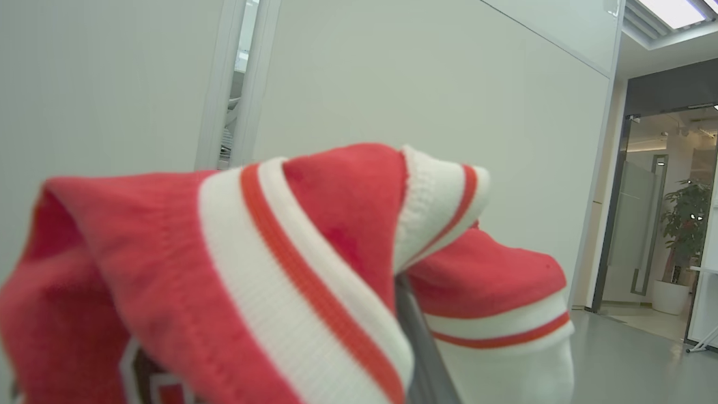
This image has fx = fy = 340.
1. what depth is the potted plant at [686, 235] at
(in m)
3.535 meters
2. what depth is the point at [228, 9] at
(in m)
0.545 meters
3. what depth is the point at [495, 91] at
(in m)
0.805 meters
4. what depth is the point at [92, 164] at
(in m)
0.485 meters
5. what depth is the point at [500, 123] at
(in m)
0.819 meters
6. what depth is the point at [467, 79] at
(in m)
0.766 meters
